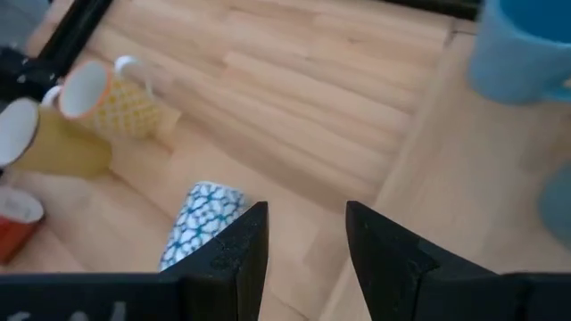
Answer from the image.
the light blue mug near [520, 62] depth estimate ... 0.202 m
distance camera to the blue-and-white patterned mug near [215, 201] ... 0.304 m
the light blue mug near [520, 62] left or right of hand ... right
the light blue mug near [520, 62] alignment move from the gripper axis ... right 0.156 m, then up 0.051 m
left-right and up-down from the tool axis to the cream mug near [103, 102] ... left 0.232 m, then up 0.003 m
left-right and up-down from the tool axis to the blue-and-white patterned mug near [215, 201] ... left 0.083 m, then down 0.090 m
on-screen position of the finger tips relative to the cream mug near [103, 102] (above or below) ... below
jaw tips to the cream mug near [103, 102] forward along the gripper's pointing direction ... 0.258 m
